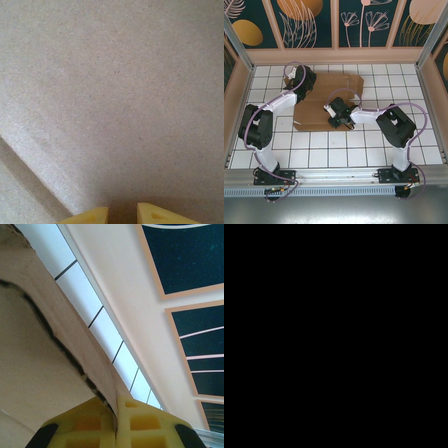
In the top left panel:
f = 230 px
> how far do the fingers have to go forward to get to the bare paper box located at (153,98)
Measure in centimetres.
2.5 centimetres
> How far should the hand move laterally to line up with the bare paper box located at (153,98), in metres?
right: 0.013 metres
